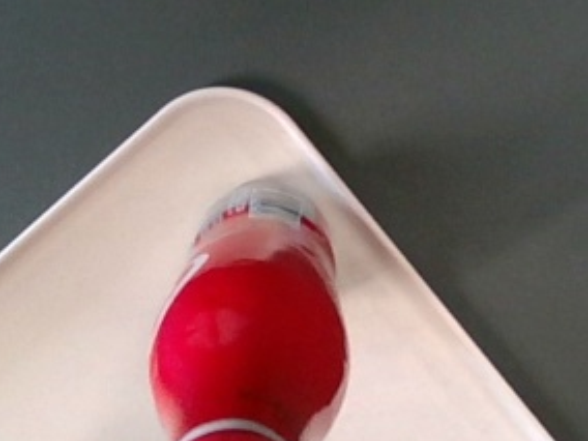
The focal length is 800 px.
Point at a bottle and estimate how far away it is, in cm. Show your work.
Location: (249, 353)
Edge pixels: (150, 378), (329, 422)
Size in pixels = √((329 − 150)² + (422 − 378)²) = 184 px
True size ≈ 4.1 cm
Depth = focal length × true size / size in pixels = 800 × 4.1 / 184 = 17.8 cm
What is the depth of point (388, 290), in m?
0.30
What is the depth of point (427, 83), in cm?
28.9
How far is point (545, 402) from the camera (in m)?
0.31
